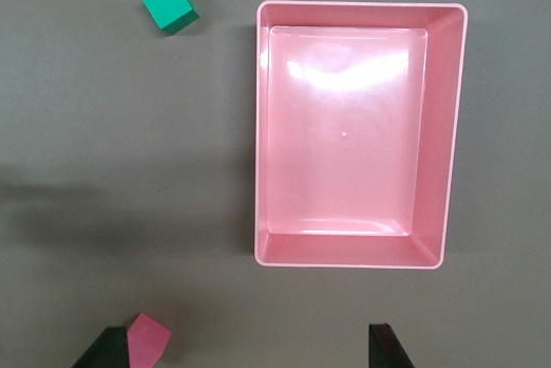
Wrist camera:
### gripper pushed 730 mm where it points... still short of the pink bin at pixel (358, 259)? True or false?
False.

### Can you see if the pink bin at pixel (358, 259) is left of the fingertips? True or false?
False.

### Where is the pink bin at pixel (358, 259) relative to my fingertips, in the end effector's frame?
123 mm to the right; 87 mm down; 367 mm forward.

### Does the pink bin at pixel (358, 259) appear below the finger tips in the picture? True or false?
False.

